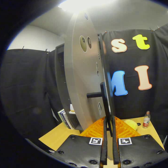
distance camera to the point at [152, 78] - 18 in
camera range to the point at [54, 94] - 34 in
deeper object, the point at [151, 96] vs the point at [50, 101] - the point at [50, 101]
